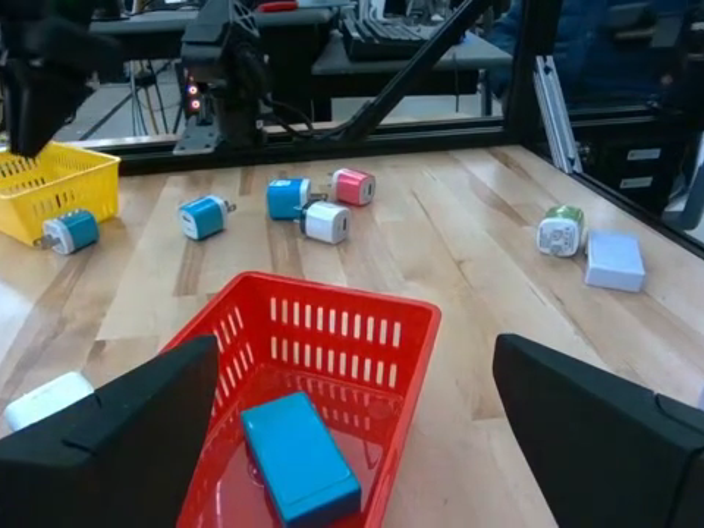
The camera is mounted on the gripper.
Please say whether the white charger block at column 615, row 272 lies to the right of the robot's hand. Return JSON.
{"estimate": true}

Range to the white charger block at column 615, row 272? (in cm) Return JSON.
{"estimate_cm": 32.8}

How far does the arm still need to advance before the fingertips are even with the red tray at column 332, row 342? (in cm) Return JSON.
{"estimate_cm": 13.4}

